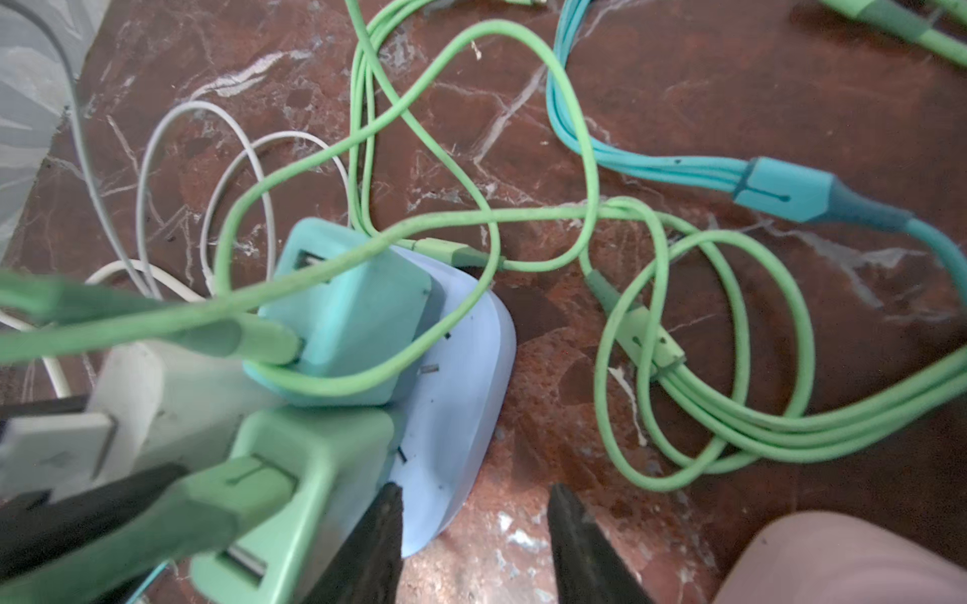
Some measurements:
**What move in the plane perpendicular to the gripper's axis makes the tool tip face the teal charger head-on? Roughly is fine.**
26 millimetres to the left, 48 millimetres up.

**What's the depth of the teal charger in this frame? Roughly is fine.**
81 millimetres.

